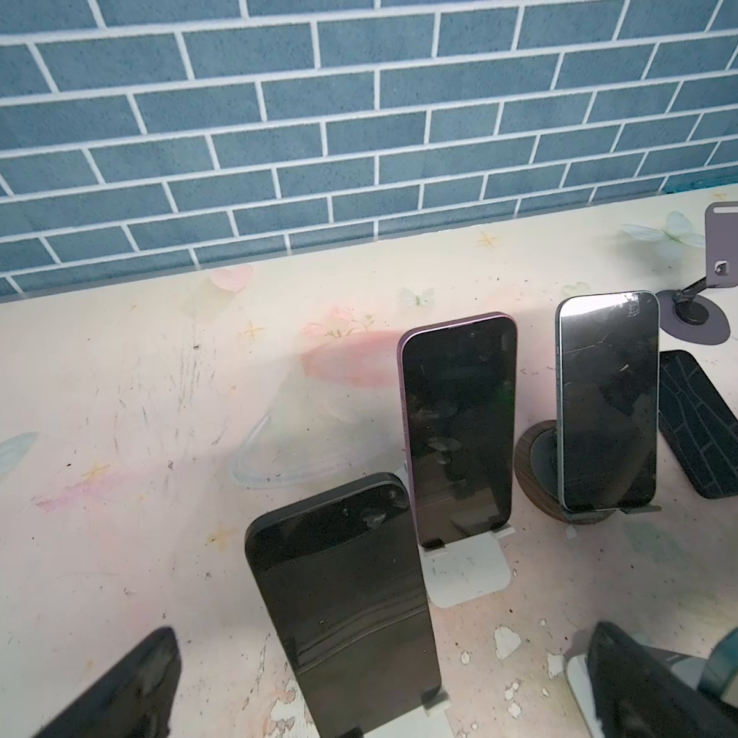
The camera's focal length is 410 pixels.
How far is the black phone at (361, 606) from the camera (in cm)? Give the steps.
Actual size ≈ 7.0 cm
Endpoints: (279, 637), (424, 583)
Apparent size = √((424 − 279)² + (637 − 583)²) = 155 px
Distance from the camera = focal length × actual size ÷ apparent size = 410 × 7.0 ÷ 155 = 18.5 cm
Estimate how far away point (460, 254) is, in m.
0.530
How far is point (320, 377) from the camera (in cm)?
42.2
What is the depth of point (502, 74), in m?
0.463
